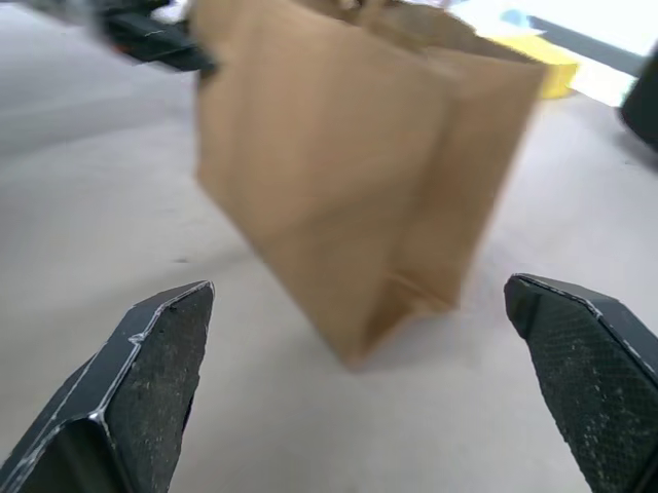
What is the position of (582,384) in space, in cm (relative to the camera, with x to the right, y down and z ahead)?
(4.8, 2.6, 7.4)

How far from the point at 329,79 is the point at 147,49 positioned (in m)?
0.14

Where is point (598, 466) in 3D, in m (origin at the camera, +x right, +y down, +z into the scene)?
(0.048, 0.039, 0.070)

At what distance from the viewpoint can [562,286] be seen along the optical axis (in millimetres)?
85

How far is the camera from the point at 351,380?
20.5 centimetres

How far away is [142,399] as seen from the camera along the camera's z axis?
6.5 centimetres

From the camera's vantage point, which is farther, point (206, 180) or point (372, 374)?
point (206, 180)

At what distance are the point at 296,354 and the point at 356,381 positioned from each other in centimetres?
3.4

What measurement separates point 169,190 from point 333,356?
17.8 centimetres

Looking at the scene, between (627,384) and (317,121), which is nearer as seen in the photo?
(627,384)

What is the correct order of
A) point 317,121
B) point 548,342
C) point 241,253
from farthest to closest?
point 241,253 > point 317,121 > point 548,342

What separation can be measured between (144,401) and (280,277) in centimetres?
18.2

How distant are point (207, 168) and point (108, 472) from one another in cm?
25.3

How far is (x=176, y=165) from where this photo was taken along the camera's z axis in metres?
0.32

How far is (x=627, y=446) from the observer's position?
0.209 ft

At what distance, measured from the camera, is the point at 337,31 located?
0.17 m

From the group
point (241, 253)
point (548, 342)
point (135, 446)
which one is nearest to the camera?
point (135, 446)

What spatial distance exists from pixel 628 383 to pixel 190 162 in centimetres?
31.5

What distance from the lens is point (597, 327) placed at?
0.231 feet

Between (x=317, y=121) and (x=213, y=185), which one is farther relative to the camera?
(x=213, y=185)

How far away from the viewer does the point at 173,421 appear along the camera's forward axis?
2.96 inches

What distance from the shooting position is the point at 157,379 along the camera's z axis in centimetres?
7.0

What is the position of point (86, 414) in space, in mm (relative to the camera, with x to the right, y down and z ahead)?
(-33, 23, 56)
